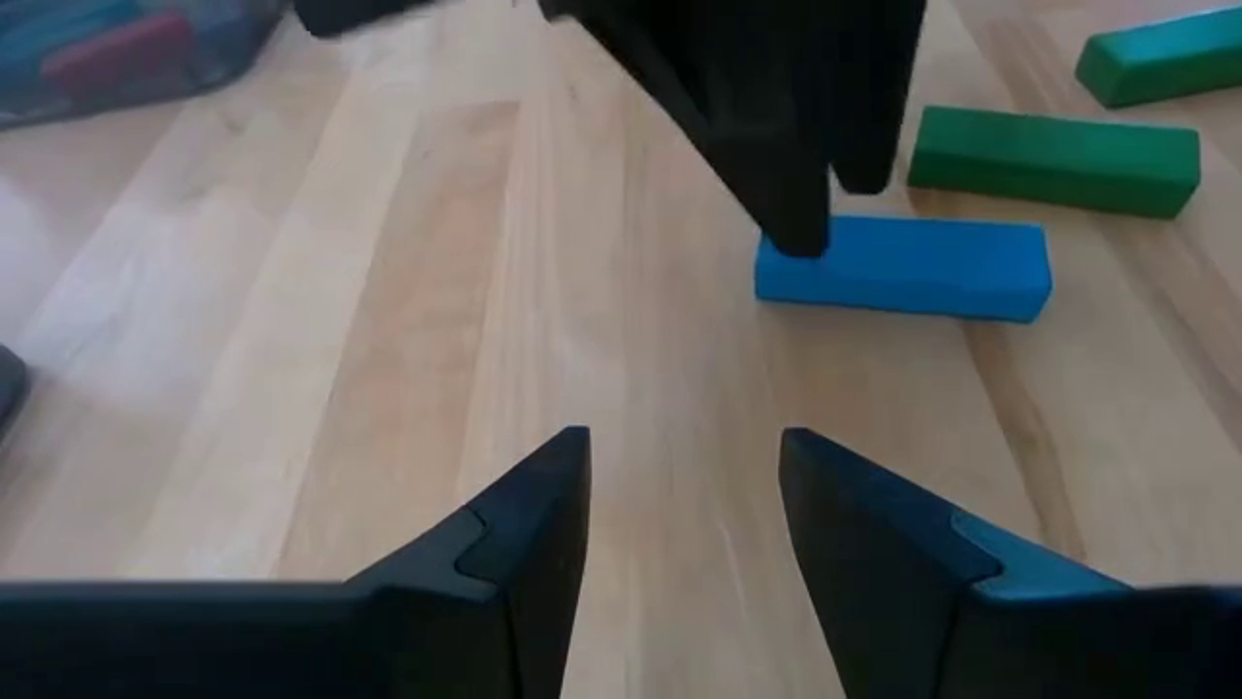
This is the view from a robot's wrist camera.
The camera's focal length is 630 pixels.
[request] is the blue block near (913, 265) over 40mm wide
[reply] nope
